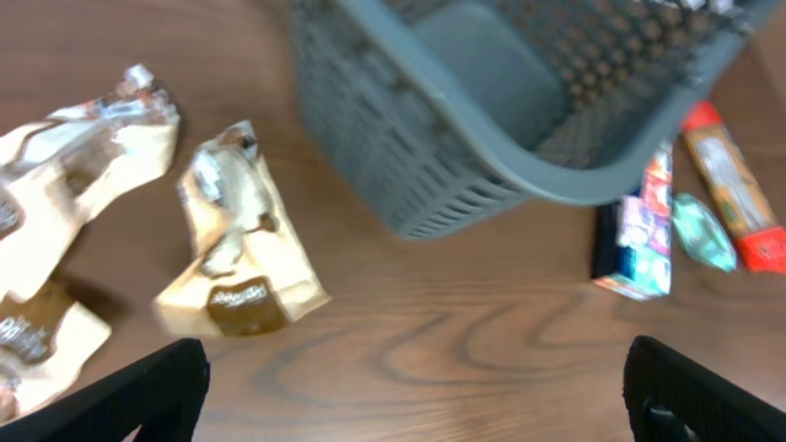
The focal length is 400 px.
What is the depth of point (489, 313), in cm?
46.9
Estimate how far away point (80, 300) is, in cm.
35.8
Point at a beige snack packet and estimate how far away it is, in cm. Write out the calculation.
Location: (247, 289)
Opposite edges: (184, 176), (255, 333)
Span in the image = √((255 − 184)² + (333 − 176)²) = 172 px
Actual span ≈ 17.0 cm
Depth = focal length × actual span ÷ span in the image = 400 × 17.0 ÷ 172 = 39.5 cm
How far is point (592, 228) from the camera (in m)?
0.554
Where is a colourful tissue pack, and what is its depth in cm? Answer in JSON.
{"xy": [631, 265], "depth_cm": 48.1}
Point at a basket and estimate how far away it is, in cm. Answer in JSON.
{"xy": [413, 65], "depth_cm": 19.8}
